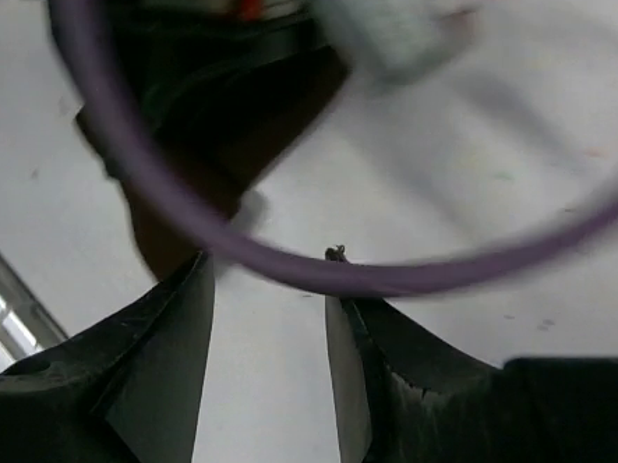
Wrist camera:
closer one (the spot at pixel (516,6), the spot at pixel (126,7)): The spot at pixel (126,7)
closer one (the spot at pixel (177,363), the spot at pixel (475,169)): The spot at pixel (177,363)
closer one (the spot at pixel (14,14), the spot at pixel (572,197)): The spot at pixel (572,197)
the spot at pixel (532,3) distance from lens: 0.246 meters
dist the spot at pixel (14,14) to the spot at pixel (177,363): 0.273 meters
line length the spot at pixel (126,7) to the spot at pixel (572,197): 0.201 meters
